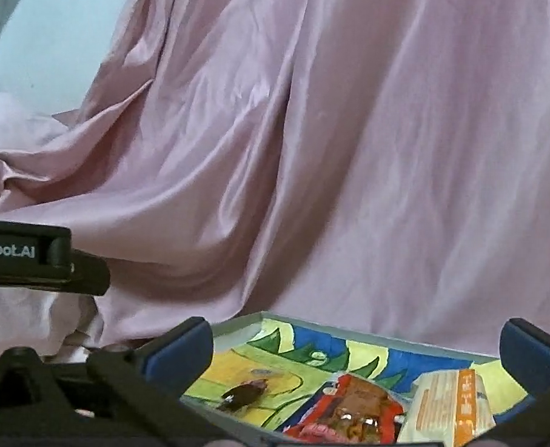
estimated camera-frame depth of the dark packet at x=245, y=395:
38.0 cm
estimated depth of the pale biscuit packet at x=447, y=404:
27.5 cm
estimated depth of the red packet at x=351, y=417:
31.8 cm
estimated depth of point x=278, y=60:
56.8 cm
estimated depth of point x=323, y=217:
61.4 cm
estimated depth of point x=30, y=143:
76.9 cm
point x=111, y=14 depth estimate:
88.9 cm
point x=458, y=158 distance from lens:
50.8 cm
